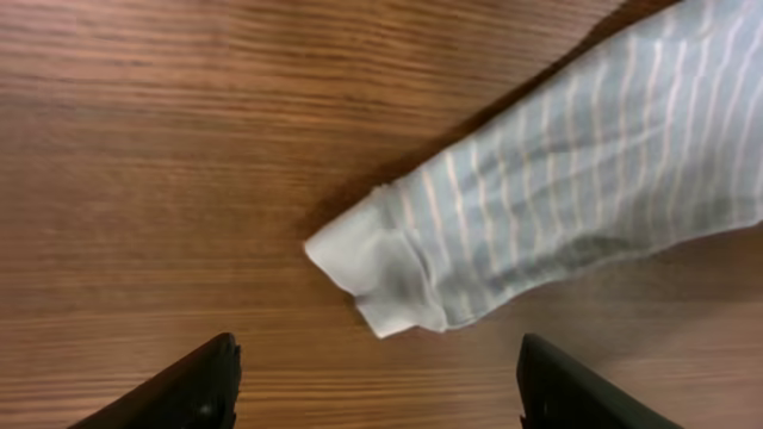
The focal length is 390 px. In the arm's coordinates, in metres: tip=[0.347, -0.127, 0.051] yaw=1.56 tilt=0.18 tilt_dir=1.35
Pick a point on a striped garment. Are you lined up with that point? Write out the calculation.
Striped garment: at (608, 173)
Going straight down, the gripper lands at: (354, 239)
Offset right in the image ≈ 0.107 m
Offset up in the image ≈ 0.016 m
Image right, in the arm's axes = (cos(yaw), sin(yaw)) = (cos(1.56), sin(1.56)) = (0.011, 1.000)
Image up, in the arm's axes = (-sin(yaw), cos(yaw)) = (-1.000, 0.011)
Move = offset right × image right + offset up × image up = 0.107 × (0.011, 1.000) + 0.016 × (-1.000, 0.011) = (-0.015, 0.107) m
Goal = tip + move = (0.347, -0.127) + (-0.015, 0.107) = (0.332, -0.020) m
Distance to move = √((-0.015)² + 0.107²) = 0.108 m
Lined up (within 0.02 m)? 0.108 ≥ 0.02, so no
